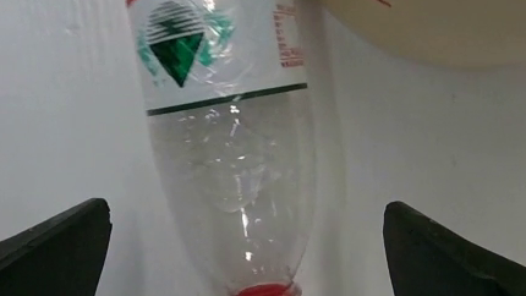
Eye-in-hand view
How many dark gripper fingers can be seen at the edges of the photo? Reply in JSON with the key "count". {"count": 2}
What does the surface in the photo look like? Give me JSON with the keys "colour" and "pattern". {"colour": "pale grey", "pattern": "plain"}
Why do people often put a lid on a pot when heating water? A lid traps heat and steam, so the water boils sooner.
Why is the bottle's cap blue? It isn't blue; the cap is red.
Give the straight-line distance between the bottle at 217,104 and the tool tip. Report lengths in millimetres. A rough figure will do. 36 millimeters
